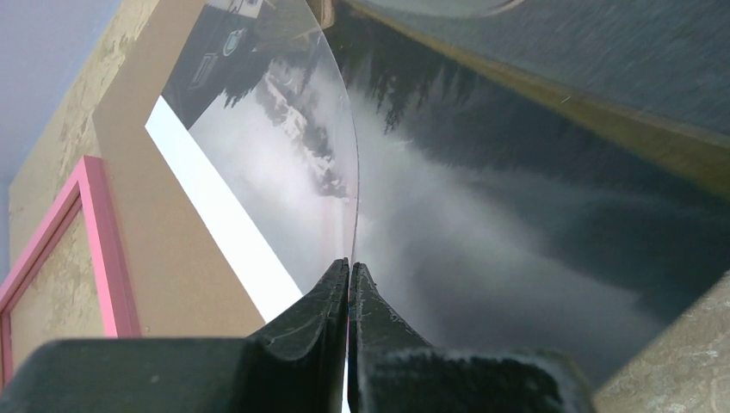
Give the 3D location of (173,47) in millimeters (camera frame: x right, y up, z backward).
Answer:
(-191, 157, -355)

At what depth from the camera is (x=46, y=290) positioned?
463mm

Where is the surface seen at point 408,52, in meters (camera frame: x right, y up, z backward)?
(0.021, 0.088, -0.205)

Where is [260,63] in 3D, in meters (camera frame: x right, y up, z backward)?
(-0.082, 0.109, -0.275)

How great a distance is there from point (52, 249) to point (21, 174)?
0.721 ft

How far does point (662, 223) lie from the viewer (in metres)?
0.14

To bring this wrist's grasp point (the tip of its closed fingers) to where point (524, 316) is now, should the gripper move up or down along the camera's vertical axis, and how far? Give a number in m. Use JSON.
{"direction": "down", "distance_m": 0.021}

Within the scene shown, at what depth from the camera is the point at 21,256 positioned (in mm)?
471

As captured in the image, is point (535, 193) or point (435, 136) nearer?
point (535, 193)

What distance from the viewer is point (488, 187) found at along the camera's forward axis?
0.563ft

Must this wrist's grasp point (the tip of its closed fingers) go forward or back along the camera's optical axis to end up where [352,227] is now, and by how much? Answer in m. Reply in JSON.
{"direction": "forward", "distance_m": 0.061}

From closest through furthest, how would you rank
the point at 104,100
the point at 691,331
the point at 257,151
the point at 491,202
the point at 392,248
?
1. the point at 691,331
2. the point at 491,202
3. the point at 392,248
4. the point at 257,151
5. the point at 104,100

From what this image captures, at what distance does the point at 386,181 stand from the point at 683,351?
5.55 inches

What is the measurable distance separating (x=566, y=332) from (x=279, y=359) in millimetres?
145

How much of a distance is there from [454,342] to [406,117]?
0.12 m

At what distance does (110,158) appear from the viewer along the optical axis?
39.7 centimetres

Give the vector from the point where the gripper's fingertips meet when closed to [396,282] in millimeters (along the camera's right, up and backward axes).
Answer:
(21, -13, -41)

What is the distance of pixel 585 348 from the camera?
0.14 metres

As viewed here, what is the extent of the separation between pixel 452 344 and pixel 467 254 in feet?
0.14

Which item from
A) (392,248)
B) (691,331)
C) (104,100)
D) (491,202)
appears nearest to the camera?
(691,331)

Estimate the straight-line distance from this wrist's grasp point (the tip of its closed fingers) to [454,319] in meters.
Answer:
0.06

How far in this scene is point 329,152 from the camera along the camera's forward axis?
226 millimetres

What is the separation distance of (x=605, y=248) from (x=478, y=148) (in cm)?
6.9

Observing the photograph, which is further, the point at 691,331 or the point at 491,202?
the point at 491,202

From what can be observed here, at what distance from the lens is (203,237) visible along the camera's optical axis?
0.939 feet

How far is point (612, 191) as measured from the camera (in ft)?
0.48
